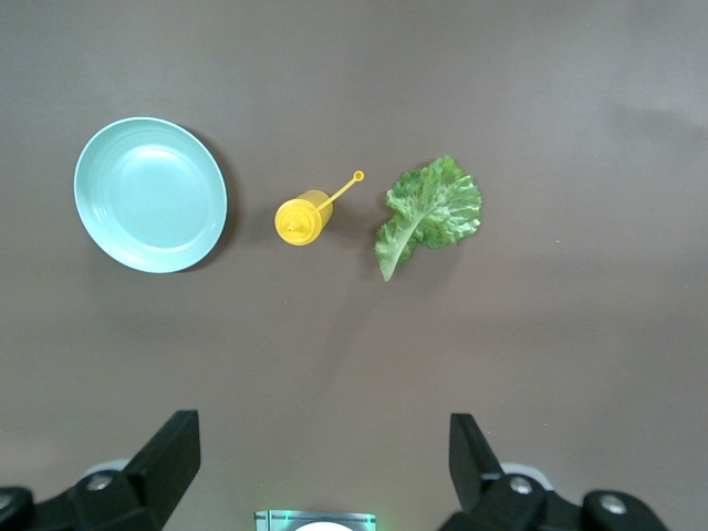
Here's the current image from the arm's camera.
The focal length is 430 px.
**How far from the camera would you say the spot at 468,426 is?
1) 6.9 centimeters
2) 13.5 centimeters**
2

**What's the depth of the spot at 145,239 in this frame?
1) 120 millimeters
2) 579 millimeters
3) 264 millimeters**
2

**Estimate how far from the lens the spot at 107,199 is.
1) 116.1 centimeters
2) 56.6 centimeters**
2

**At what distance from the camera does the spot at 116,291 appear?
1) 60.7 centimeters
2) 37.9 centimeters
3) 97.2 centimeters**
1

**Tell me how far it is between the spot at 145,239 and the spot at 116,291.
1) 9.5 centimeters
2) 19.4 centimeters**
1

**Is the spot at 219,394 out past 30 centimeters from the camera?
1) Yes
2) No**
1

